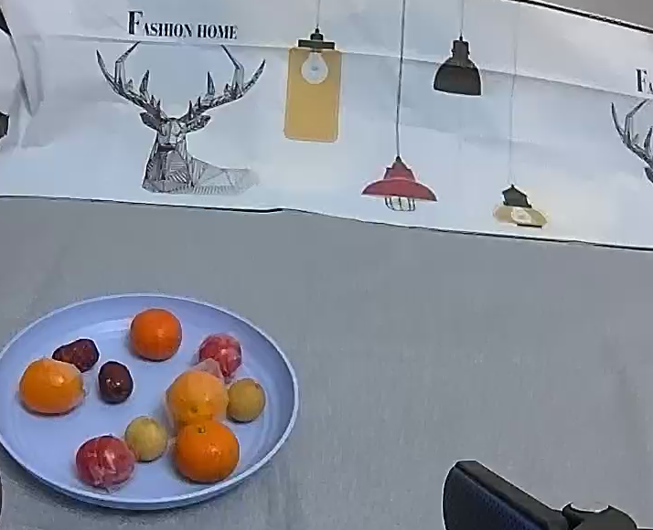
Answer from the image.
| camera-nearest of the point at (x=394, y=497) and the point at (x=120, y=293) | the point at (x=394, y=497) |
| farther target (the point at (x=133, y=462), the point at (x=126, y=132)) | the point at (x=126, y=132) |
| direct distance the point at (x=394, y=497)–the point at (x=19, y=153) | 0.559 m |
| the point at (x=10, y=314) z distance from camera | 0.493 m |
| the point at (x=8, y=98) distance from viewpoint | 0.687 m |
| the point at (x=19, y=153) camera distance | 0.703 m |
